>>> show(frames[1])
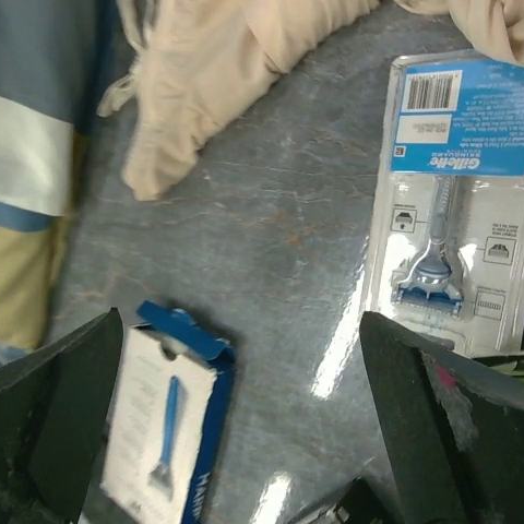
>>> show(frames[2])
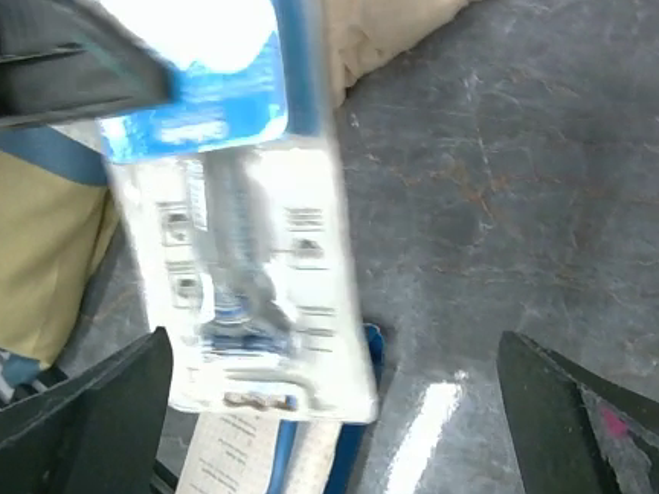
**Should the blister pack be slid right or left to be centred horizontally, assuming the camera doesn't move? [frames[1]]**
Left

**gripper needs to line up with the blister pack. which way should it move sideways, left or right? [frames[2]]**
Left

